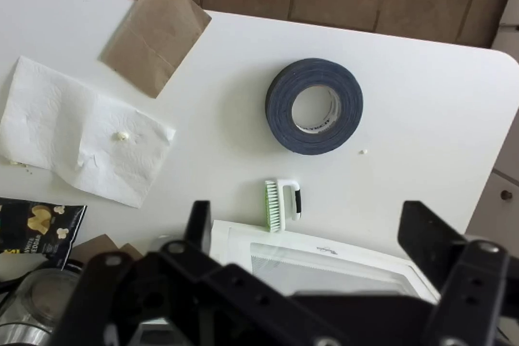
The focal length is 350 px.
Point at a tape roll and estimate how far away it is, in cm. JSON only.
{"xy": [314, 105], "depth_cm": 60.7}
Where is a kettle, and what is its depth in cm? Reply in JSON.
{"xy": [30, 307], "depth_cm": 60.7}
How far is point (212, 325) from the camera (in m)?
0.10
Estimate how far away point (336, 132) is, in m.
0.60
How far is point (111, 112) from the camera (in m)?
0.60
